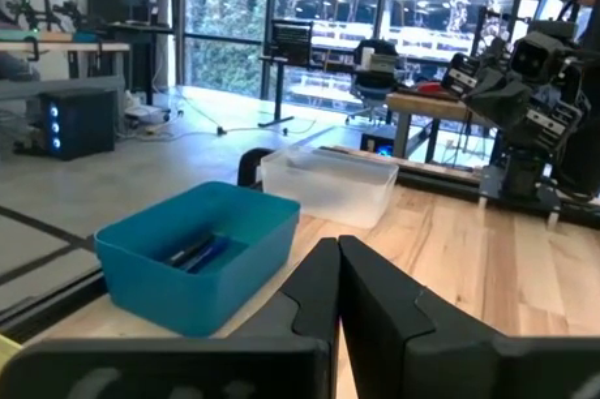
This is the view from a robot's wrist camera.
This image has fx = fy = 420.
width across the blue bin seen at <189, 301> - 19.0 centimeters
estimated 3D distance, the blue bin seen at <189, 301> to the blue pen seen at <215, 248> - 16.4 centimeters
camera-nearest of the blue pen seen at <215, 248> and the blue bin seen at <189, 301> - The blue bin
